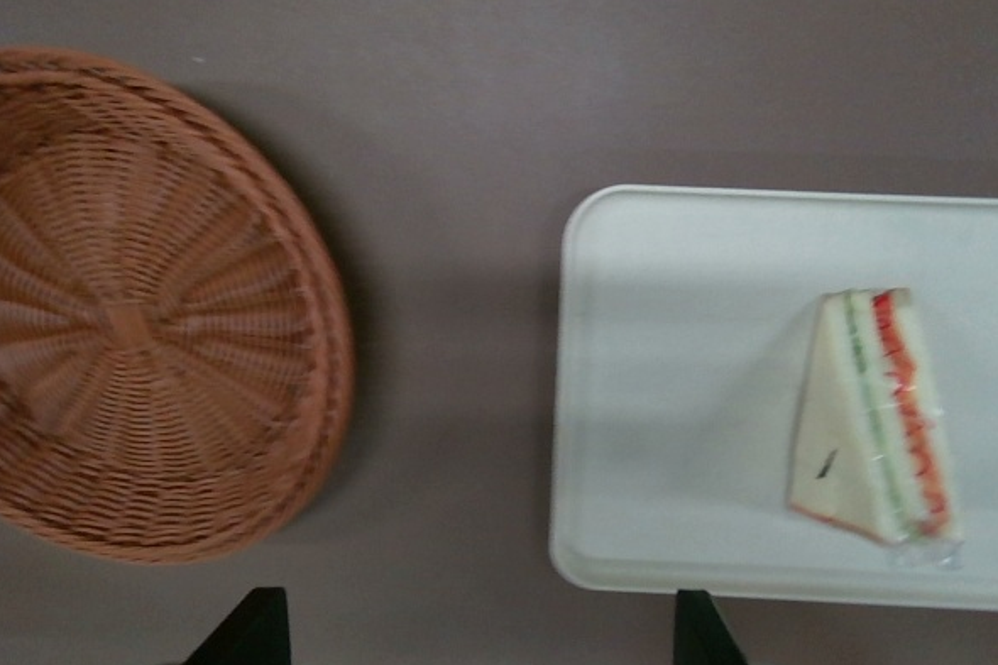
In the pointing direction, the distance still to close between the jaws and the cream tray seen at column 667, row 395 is 10 inches.
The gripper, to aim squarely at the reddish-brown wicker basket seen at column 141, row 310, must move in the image up.
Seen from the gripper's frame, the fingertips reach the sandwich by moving 8 inches right, 0 inches up and 7 inches forward.
